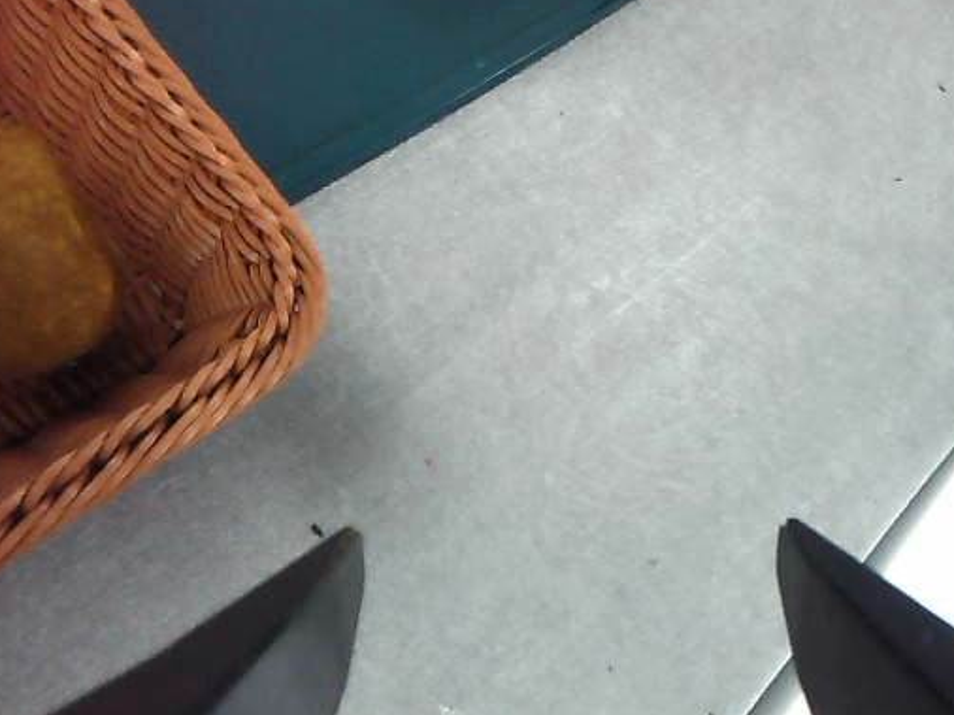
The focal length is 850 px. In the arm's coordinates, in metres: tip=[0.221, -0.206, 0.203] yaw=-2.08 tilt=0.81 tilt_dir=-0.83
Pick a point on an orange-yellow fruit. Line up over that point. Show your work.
Orange-yellow fruit: pixel (14, 266)
Going straight down, the gripper lands at: (403, 637)
Gap right in the image: about -0.115 m
Gap up in the image: about 0.083 m
Image right, in the arm's axes = (cos(yaw), sin(yaw)) = (cos(-2.08), sin(-2.08)) = (-0.487, -0.873)
Image up, in the arm's axes = (-sin(yaw), cos(yaw)) = (0.873, -0.487)
Move = gap right * image right + gap up * image up = -0.115 * (-0.487, -0.873) + 0.083 * (0.873, -0.487) = (0.128, 0.060) m
New position = tip + move = (0.221, -0.206) + (0.128, 0.060) = (0.349, -0.146) m
Distance to move = sqrt(0.128^2 + 0.060^2) = 0.141 m
Lined up before the move (within 0.02 m)? 0.141 >= 0.02, so no
